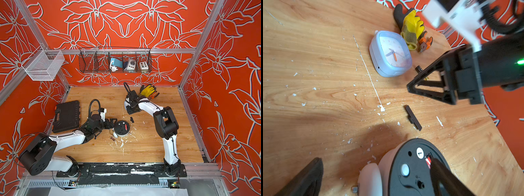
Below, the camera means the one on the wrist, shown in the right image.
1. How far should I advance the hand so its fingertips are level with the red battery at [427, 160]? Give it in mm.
46 millimeters
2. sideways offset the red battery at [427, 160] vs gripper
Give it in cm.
right: 6.9 centimeters
